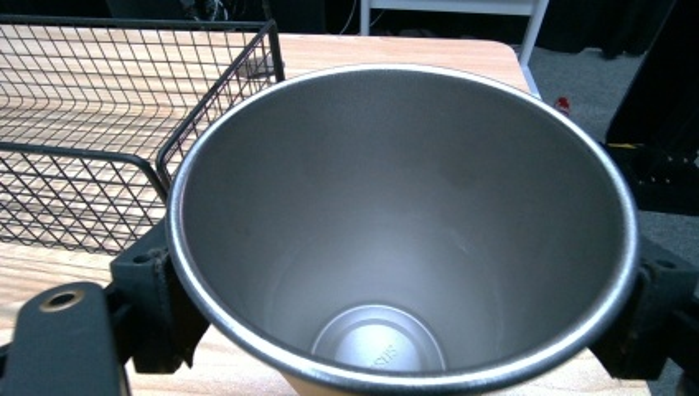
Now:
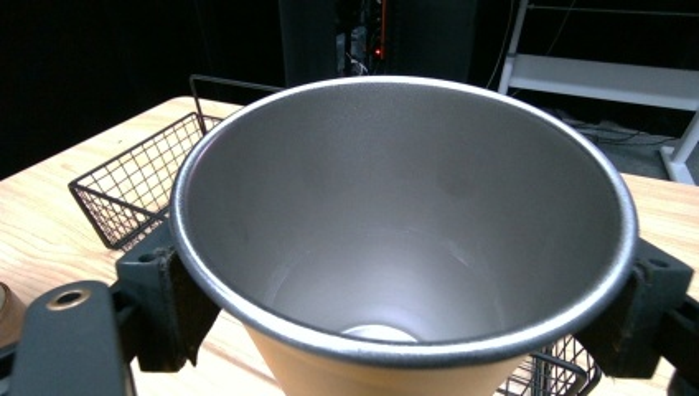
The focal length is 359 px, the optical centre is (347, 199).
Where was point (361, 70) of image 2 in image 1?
[216, 5]
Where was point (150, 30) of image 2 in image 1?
out of view
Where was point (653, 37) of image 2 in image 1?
out of view
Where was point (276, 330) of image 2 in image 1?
on the gripper
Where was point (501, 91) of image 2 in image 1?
[364, 12]
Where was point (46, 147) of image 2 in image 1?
out of view
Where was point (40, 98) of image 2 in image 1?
out of view
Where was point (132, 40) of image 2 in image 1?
out of view
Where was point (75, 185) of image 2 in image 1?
out of view
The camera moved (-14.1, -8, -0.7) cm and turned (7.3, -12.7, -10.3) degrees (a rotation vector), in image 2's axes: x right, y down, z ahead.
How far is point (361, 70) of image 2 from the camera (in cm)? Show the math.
Match in image 1: (216, 5)
Lens distortion: small
With the camera's turn undone = (216, 5) rotated by (-7.3, 12.7, 10.3) degrees = (334, 56)
Parallax in x = 334 - 361 = -27 px
Pixels from centre = 334 - 347 = -13 px
Depth = (focal length × move right - pixels from centre × move ahead) / parallax = (359 × (-14.1) - (-13) × (-0.7)) / (-27) = (-5061.9 - 9.1) / (-27) = -5071 / (-27) = 187.8 cm
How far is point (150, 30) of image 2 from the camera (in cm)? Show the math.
Match in image 1: out of view, so can't triangulate
Depth by eye ≈ 129.6 cm
